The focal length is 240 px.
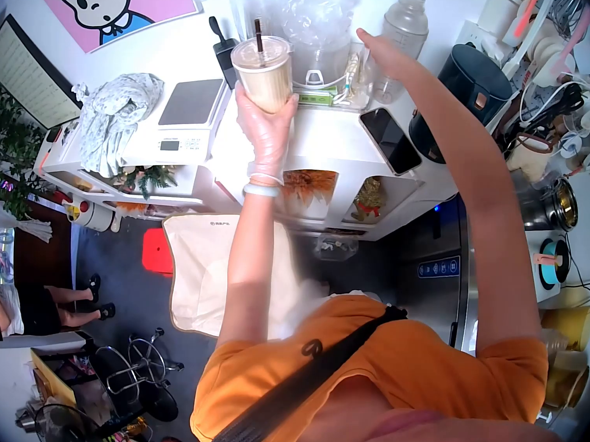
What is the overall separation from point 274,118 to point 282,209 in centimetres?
55.7

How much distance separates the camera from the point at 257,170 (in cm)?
37.5

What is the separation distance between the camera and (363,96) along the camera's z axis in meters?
0.435

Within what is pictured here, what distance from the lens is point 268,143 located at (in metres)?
0.363

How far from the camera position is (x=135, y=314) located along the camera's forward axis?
137.0cm

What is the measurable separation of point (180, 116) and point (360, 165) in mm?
424

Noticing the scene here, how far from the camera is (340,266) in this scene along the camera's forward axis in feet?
4.441

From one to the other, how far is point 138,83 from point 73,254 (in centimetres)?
205.0

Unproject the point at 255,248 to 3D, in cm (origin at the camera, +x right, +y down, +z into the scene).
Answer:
(-6.3, 4.3, 37.8)

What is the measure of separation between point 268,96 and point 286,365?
369mm

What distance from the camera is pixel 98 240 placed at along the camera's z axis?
1.507 m

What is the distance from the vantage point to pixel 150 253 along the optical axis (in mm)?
1156

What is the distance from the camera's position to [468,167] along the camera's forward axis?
0.761ft

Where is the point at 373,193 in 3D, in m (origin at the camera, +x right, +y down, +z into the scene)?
(0.286, -0.099, 0.840)

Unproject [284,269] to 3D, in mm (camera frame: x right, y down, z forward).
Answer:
(-41, 193, 932)

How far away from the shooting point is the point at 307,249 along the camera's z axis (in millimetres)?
1052
